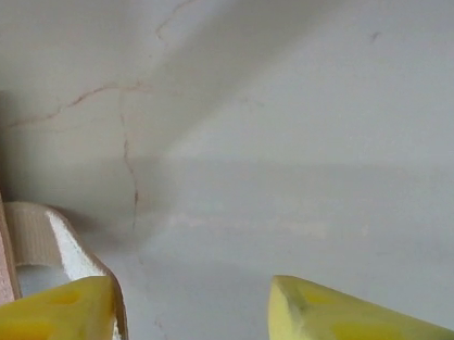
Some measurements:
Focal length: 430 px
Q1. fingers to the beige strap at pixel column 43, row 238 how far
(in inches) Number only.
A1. 2.3

